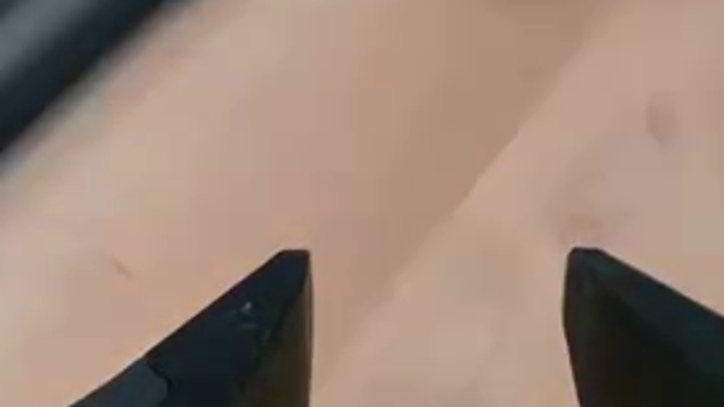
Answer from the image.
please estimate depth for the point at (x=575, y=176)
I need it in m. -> 0.291m
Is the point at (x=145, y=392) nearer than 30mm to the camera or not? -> no
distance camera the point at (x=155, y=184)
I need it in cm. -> 31.7cm
